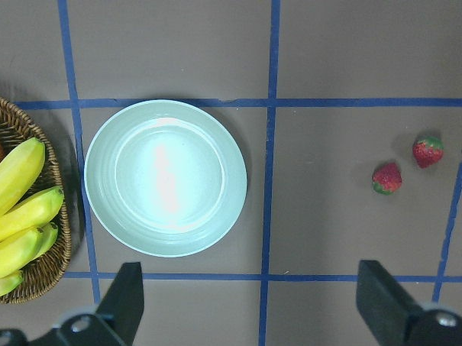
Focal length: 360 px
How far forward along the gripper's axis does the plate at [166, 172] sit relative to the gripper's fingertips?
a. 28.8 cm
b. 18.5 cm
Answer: a
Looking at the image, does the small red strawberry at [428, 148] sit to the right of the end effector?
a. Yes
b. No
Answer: a
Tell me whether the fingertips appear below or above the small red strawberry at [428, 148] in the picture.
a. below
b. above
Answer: a
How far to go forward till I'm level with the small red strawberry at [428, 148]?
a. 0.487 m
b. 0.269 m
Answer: b
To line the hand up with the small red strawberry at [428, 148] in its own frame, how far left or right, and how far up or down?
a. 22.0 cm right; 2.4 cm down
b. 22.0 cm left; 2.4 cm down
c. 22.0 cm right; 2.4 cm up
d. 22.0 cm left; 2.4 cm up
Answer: c
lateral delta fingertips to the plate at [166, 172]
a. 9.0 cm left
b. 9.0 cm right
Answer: a
